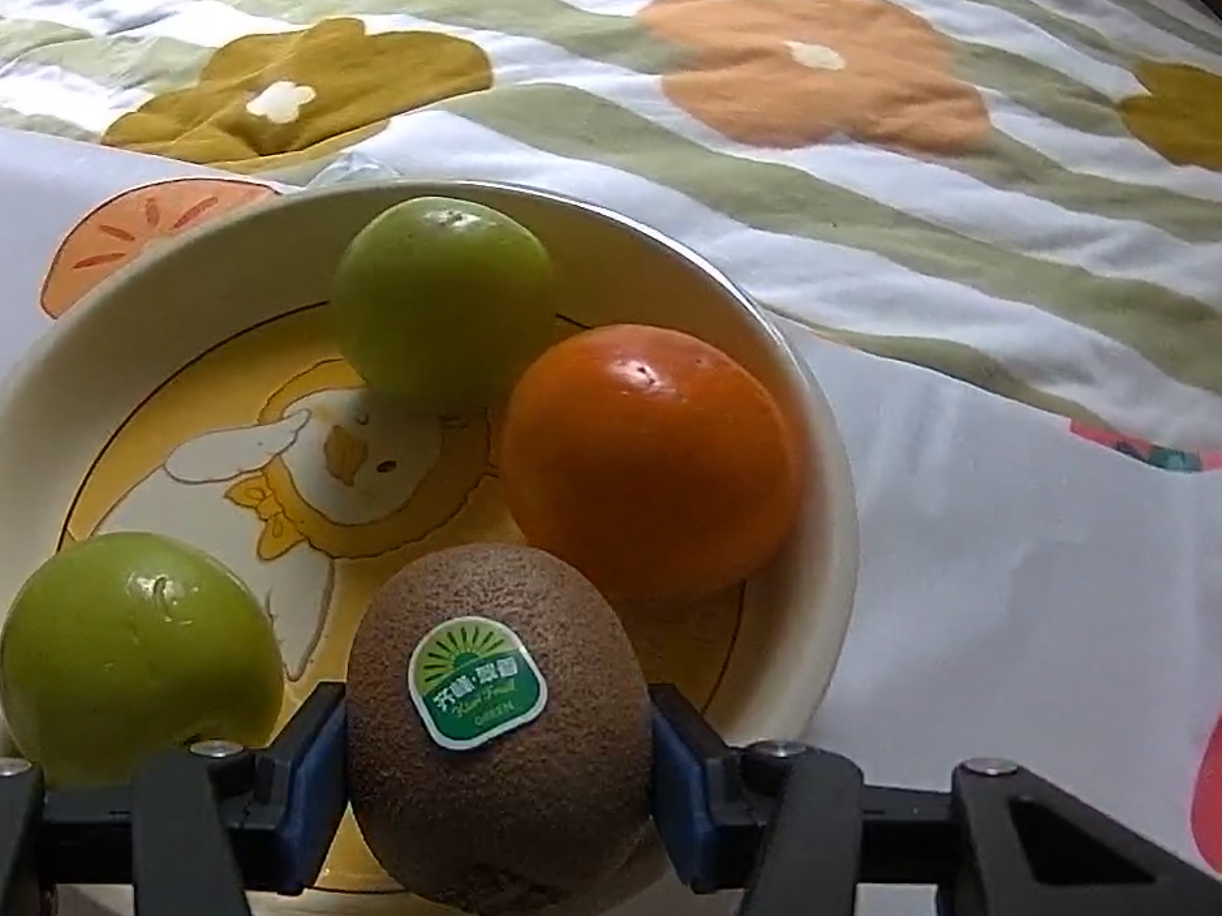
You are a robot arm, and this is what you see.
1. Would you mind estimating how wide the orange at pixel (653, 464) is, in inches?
2.4 in.
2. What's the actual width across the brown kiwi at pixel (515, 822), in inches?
1.6 in.
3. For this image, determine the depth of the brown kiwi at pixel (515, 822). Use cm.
11.6 cm.
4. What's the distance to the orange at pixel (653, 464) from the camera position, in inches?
7.1 in.
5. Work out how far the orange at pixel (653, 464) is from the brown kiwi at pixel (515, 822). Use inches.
3.3 in.
